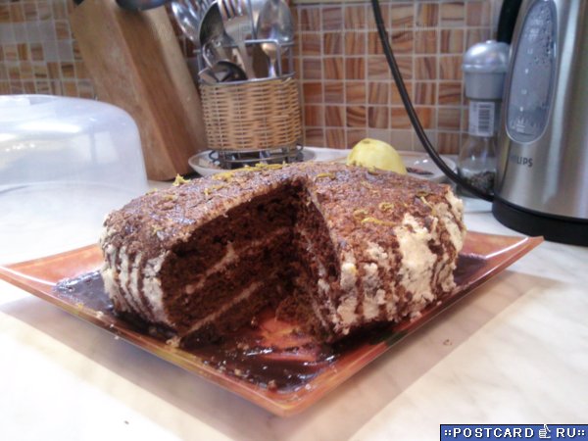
Between point (329, 140) and the lemon, which is at greater depth?
A. the lemon
B. point (329, 140)
B. point (329, 140)
Estimate the distance from the camera to the wicker utensil holder.
A. 90.4 cm
B. 263.0 cm
C. 53.0 cm
D. 154.2 cm
A. 90.4 cm
Are the camera and point (506, 192) less than 30 cm apart?
A. No
B. Yes
A. No
Guess how far the pepper grinder is from the lens.
A. 186.6 cm
B. 85.3 cm
B. 85.3 cm
how far is it the kitchen utensil at (221, 73) to the wicker utensil holder at (252, 114)
A. 2.8 cm
B. 5.5 cm
C. 11.2 cm
B. 5.5 cm
